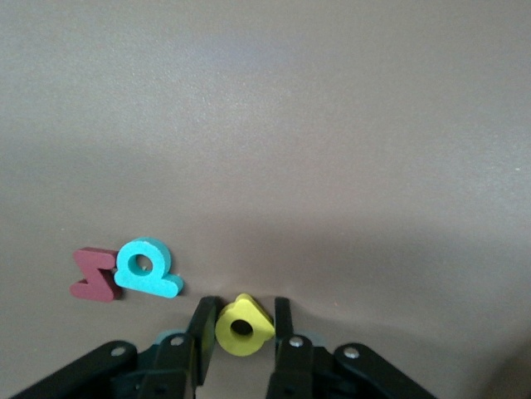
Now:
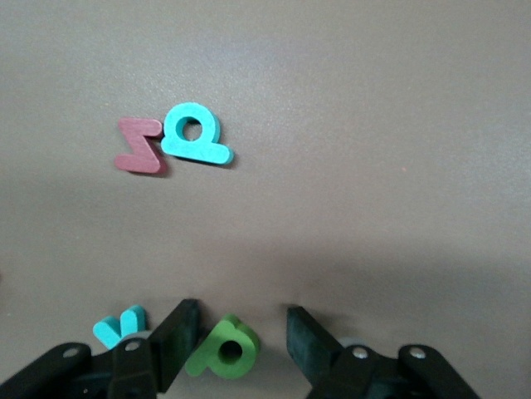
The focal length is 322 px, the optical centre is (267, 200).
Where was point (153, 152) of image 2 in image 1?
[107, 284]
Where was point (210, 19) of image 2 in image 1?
[160, 157]
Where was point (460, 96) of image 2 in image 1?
[387, 240]
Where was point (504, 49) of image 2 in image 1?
[425, 202]
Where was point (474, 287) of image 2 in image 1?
out of view
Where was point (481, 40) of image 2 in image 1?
[406, 192]
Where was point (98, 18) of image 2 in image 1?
[52, 148]
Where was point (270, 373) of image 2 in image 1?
out of view
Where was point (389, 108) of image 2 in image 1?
[325, 248]
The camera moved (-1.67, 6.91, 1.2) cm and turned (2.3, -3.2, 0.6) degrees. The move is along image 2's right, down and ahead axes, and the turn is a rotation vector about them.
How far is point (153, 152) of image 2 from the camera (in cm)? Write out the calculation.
Match in image 1: (107, 284)
Lens distortion: small
Corrected for the turn = (107, 284) rotated by (-2.3, 3.2, -0.6) degrees = (128, 297)
Disparity in y = 297 - 152 = 145 px
Pixels from centre = 297 - 200 = 97 px
Depth = (focal length * move down - pixels from centre * move ahead) / disparity = (322 * 6.91 - 97 * 1.2) / 145 = (2225.02 - 116.4) / 145 = 2108.62 / 145 = 14.5 cm
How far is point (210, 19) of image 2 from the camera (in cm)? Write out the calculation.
Match in image 1: (160, 157)
Lens distortion: small
Corrected for the turn = (160, 157) rotated by (-2.3, 3.2, -0.6) degrees = (180, 172)
Disparity in y = 172 - 19 = 153 px
Pixels from centre = 172 - 200 = -28 px
Depth = (focal length * move down - pixels from centre * move ahead) / disparity = (322 * 6.91 - (-28) * 1.2) / 153 = (2225.02 - (-33.6)) / 153 = 2258.62 / 153 = 14.8 cm
